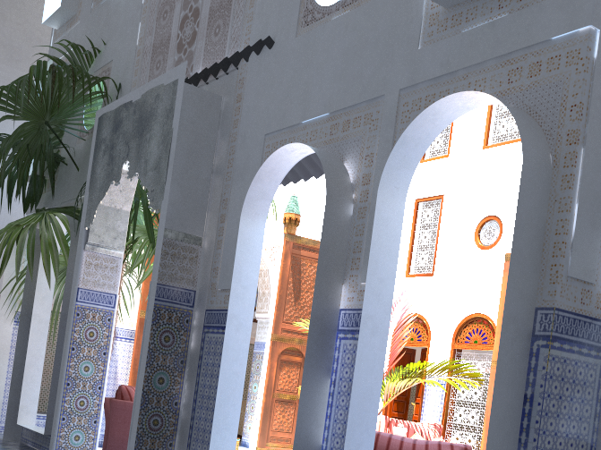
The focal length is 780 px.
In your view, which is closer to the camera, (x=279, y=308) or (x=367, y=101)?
(x=367, y=101)

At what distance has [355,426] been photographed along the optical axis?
9.52ft

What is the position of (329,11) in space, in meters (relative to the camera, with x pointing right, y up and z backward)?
(0.12, 0.97, -3.87)

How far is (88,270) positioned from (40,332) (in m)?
1.33

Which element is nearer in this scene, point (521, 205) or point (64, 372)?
point (521, 205)

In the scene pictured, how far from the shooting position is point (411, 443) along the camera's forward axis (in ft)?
12.8

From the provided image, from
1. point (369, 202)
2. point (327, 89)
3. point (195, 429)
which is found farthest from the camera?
point (195, 429)

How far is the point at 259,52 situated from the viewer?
429 centimetres

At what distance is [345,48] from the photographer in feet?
12.1

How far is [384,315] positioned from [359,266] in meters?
0.31

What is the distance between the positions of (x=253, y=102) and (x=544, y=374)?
7.64 feet

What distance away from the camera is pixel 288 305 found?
28.7 ft

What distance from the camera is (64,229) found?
6.18 metres

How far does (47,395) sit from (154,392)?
6.35 metres

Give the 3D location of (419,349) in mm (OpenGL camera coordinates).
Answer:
(1884, -1962, -12408)

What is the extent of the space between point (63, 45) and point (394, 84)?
3.78 meters

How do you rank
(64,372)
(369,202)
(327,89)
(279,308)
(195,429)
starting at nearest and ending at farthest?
(369,202) < (327,89) < (195,429) < (64,372) < (279,308)

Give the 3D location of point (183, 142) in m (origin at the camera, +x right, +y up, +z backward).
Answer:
(-0.64, 0.44, -4.36)

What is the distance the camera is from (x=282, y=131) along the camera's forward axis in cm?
397

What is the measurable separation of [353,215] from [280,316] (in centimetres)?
541

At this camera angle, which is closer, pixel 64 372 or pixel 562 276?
pixel 562 276

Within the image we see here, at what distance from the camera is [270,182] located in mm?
3853

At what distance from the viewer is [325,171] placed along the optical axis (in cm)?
337
